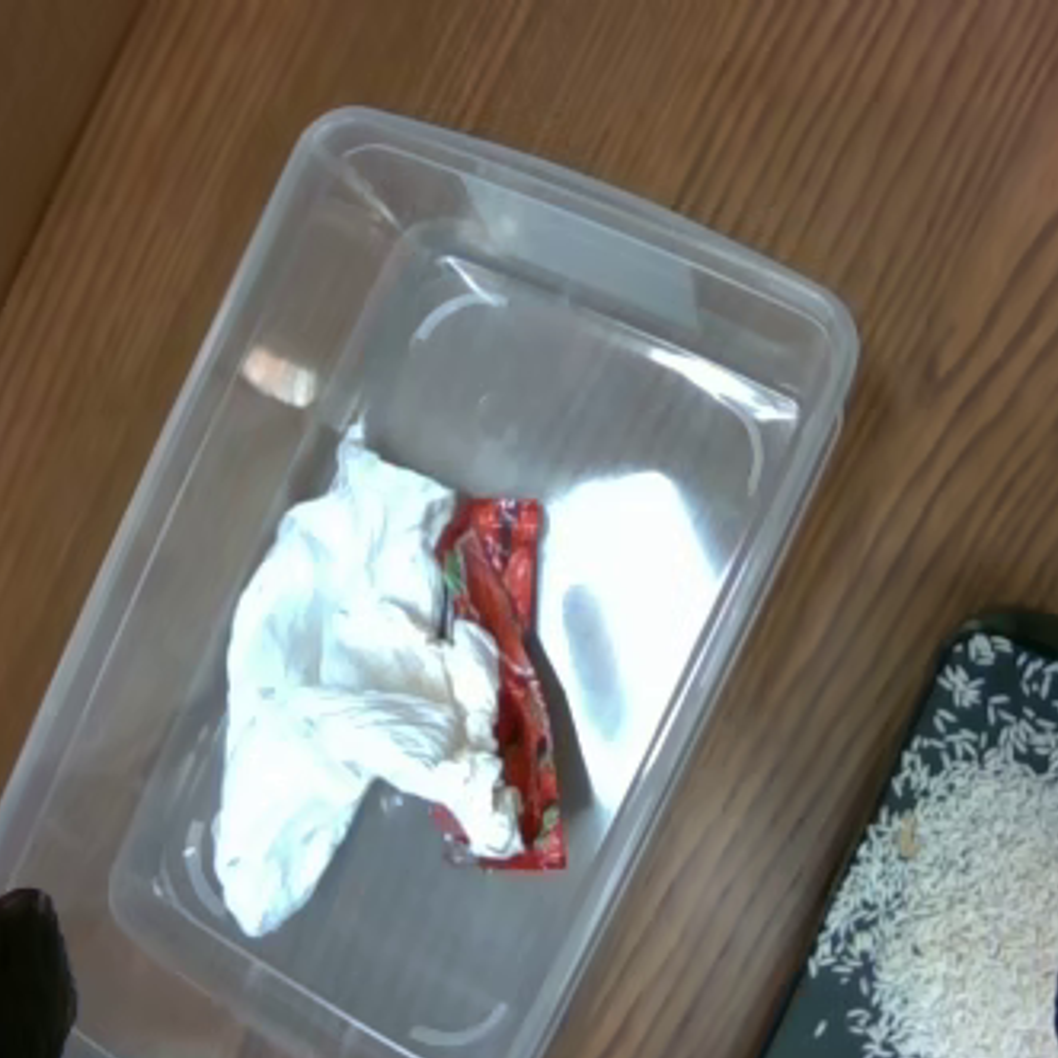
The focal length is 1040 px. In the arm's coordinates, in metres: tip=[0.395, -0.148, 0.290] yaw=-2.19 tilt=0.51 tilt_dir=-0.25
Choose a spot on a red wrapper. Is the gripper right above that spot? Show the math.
Red wrapper: pixel (487, 548)
Spot straight below the gripper: (718, 701)
Gap right in the picture: about -0.084 m
Gap up in the picture: about 0.056 m
Picture right, in the arm's axes = (cos(yaw), sin(yaw)) = (cos(-2.19), sin(-2.19)) = (-0.580, -0.814)
Picture up, in the arm's axes = (-sin(yaw), cos(yaw)) = (0.814, -0.580)
Move = gap right * picture right + gap up * picture up = -0.084 * (-0.580, -0.814) + 0.056 * (0.814, -0.580) = (0.094, 0.036) m
Goal = tip + move = (0.395, -0.148) + (0.094, 0.036) = (0.489, -0.112) m
Length of the move = sqrt(0.094^2 + 0.036^2) = 0.101 m
Lined up (within 0.02 m)? 0.101 >= 0.02, so no
